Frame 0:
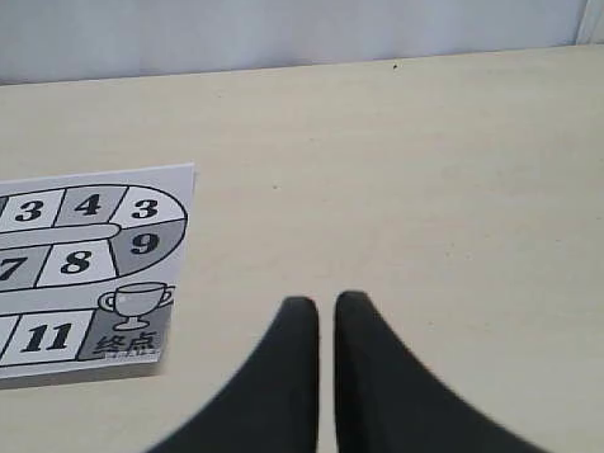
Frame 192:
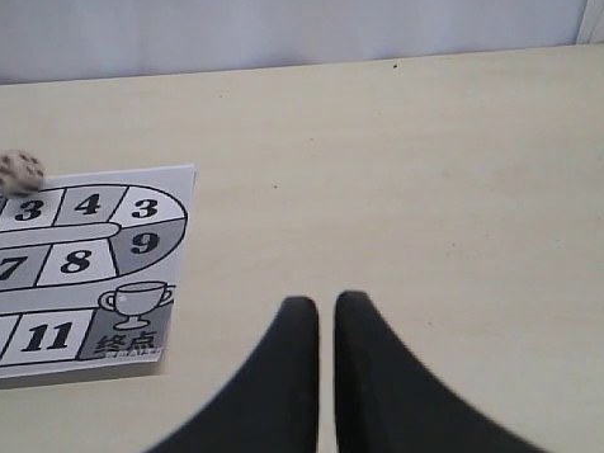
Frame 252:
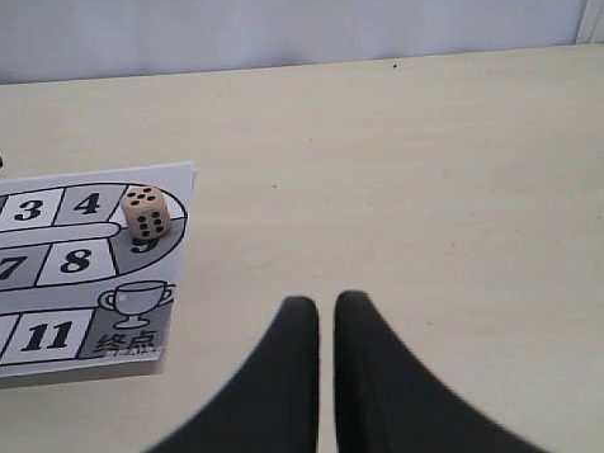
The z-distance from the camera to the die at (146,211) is 0.430 metres.
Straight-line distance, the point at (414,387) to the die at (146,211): 0.371 metres.
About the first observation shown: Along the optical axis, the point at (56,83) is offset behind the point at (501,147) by 0.167 metres.
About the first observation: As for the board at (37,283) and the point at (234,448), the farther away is the board at (37,283).
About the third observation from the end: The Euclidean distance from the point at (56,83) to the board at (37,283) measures 0.341 metres.
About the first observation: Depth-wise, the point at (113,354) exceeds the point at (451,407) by 0.289 metres.
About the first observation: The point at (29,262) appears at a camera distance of 0.437 metres.
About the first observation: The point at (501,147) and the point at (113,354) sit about 0.341 metres from each other.
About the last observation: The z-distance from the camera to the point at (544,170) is 0.483 metres.
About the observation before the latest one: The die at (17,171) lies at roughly 0.492 metres from the camera.
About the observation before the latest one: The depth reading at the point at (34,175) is 0.503 metres.
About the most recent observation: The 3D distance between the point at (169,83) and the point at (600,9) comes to 0.456 metres.
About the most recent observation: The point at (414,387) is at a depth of 0.081 metres.
